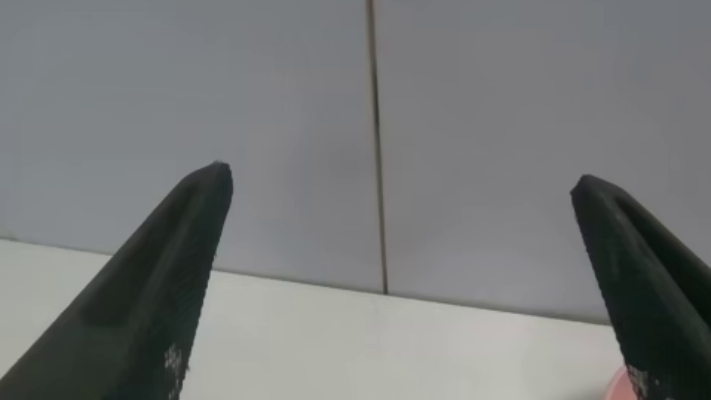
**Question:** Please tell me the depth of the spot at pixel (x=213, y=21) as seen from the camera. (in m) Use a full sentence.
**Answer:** By my estimate, the spot at pixel (x=213, y=21) is 0.293 meters from the camera.

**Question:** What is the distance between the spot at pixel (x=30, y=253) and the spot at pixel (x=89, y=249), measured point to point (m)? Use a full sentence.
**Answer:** Taking depth into account, the spot at pixel (x=30, y=253) and the spot at pixel (x=89, y=249) are 0.070 meters apart.

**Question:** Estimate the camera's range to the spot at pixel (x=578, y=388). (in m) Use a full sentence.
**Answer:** The spot at pixel (x=578, y=388) sits 0.339 meters from the camera.

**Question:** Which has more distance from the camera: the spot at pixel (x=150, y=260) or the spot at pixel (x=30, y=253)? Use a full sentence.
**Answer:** As for the spot at pixel (x=30, y=253) and the spot at pixel (x=150, y=260), the farther away is the spot at pixel (x=30, y=253).

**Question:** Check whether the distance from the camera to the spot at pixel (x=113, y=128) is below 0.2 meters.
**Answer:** No

